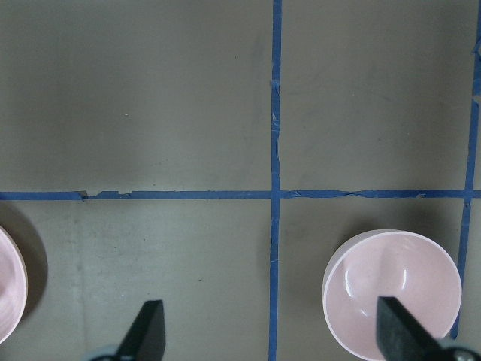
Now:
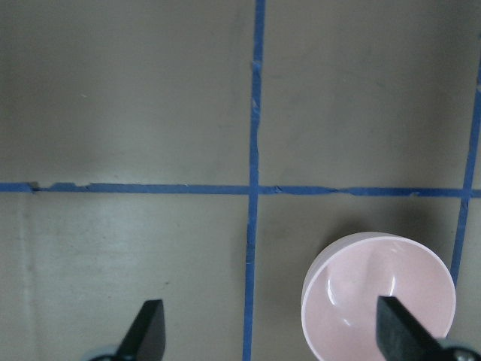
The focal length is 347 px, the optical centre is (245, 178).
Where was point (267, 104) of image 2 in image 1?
[286, 118]
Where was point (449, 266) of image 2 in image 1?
[455, 260]
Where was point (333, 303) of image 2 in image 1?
[351, 296]
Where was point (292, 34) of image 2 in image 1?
[306, 58]
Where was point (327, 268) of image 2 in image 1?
[343, 264]
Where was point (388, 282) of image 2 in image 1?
[400, 276]
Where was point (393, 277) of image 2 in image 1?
[404, 271]
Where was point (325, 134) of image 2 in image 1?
[338, 143]
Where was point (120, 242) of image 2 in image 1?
[158, 243]
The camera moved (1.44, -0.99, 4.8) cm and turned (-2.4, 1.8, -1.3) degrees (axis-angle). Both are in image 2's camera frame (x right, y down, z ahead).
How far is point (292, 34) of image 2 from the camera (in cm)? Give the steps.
Match in image 1: (306, 58)
Lens distortion: small
Without the rotation = (306, 58) rotated by (2.4, -1.8, 1.3) degrees = (299, 43)
Parallax in y = 43 - 34 = 9 px, too small to triangulate
Depth by eye ≈ 34.8 cm
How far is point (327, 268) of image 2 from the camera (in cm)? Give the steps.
Match in image 1: (343, 264)
Lens distortion: small
Without the rotation = (343, 264) rotated by (2.4, -1.8, 1.3) degrees = (329, 250)
Parallax in y = 250 - 268 = -18 px
Pixels from centre = 250 - 178 = 72 px
Depth = (focal length × move down - pixels from centre × move ahead) / parallax = (347 × (-0.99) - 72 × 4.8) / (-18) = (-343.53 - 345.6) / (-18) = -689.13 / (-18) = 38.3 cm
